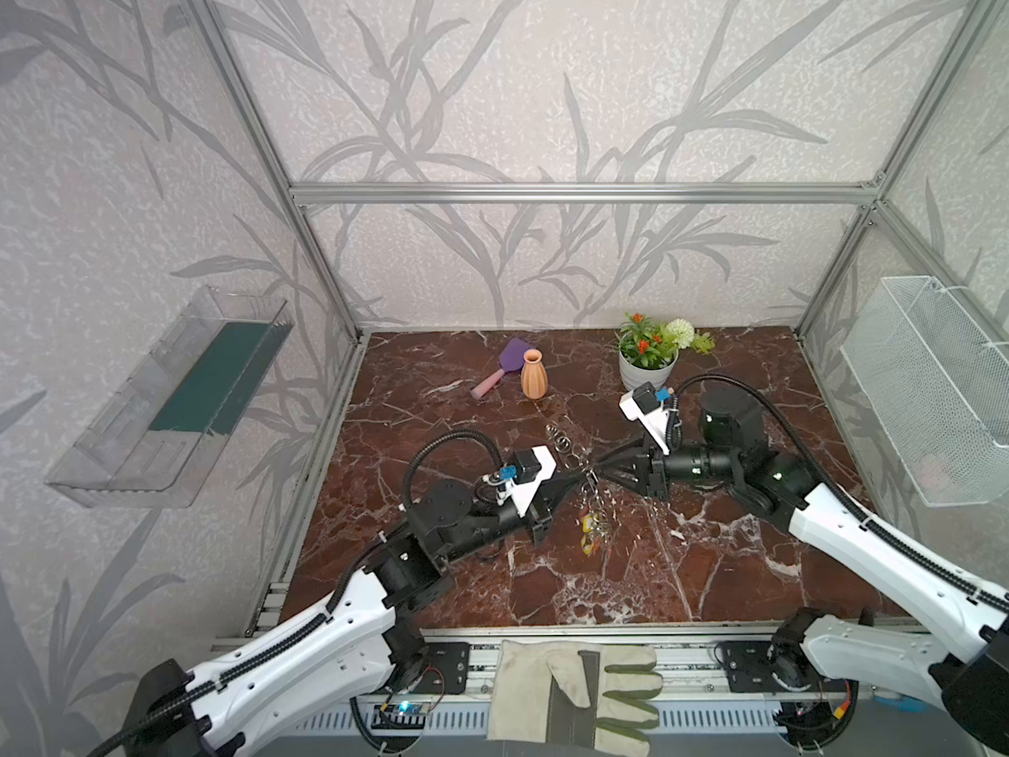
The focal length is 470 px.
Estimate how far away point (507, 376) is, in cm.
114.4
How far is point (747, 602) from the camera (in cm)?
81.8
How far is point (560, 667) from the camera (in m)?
0.742
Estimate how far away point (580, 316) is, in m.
1.244
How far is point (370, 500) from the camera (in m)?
0.941
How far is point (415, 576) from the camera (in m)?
0.542
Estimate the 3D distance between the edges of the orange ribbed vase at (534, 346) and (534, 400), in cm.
12.6
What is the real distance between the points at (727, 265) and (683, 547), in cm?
65.4
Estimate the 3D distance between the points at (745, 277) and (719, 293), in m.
0.072
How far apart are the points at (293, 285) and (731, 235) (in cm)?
96.9
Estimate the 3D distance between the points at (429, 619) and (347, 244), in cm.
79.9
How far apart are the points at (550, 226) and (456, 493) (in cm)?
69.7
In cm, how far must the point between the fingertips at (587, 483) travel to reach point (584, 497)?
2.8
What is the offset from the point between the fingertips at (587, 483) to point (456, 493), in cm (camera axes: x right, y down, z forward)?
-15.3, -1.6, -11.4
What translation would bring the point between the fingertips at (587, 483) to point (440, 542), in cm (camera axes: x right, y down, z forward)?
-17.3, 4.1, -11.1
